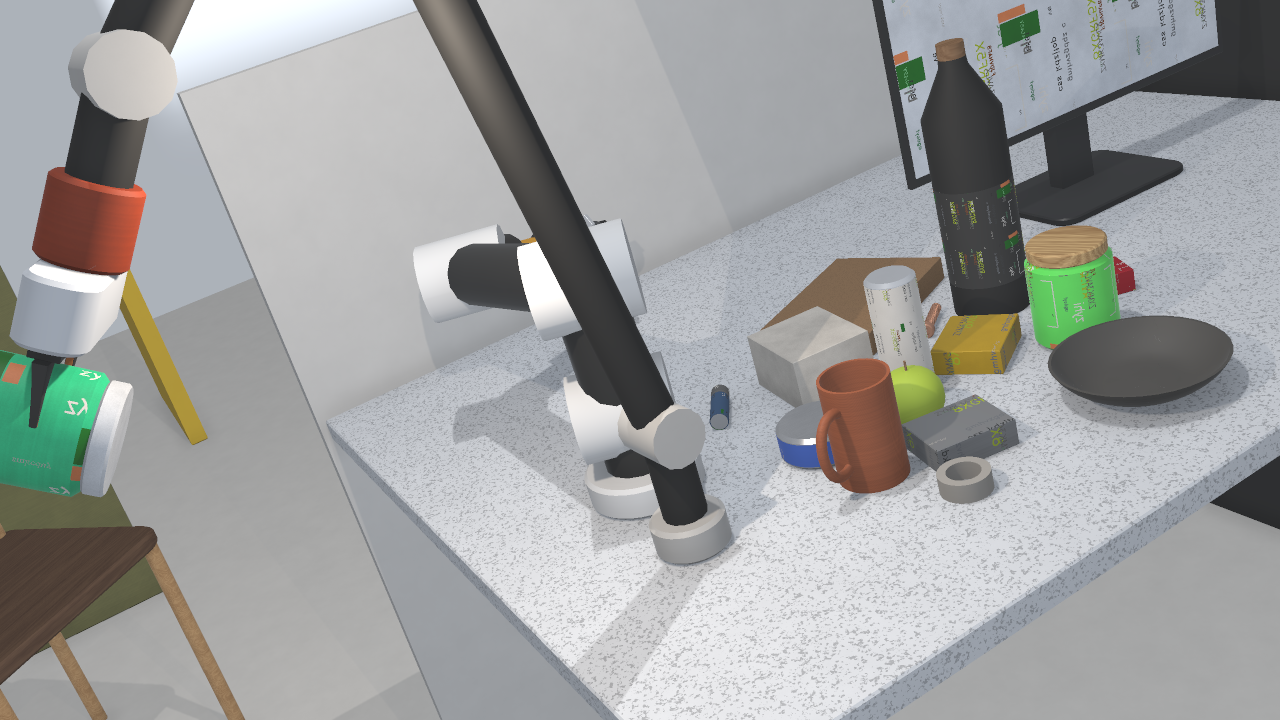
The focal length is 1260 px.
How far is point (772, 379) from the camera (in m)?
1.399
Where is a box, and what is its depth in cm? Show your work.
Location: (976, 344)
Endpoints: (934, 345), (1017, 343)
Size in pixels = √((1017 − 934)² + (345 − 343)²) = 83 px
Real size ≈ 8.6 cm
Depth = focal length × real size / size in pixels = 1260 × 8.6 / 83 = 130.6 cm
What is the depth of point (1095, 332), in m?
1.282
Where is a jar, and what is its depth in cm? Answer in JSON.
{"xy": [63, 429], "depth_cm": 82.0}
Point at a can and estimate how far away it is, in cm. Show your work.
Location: (897, 317)
Endpoints: (887, 267), (906, 365)
Size in pixels = √((906 − 887)² + (365 − 267)²) = 100 px
Real size ≈ 10.3 cm
Depth = focal length × real size / size in pixels = 1260 × 10.3 / 100 = 129.8 cm
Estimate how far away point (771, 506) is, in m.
1.203
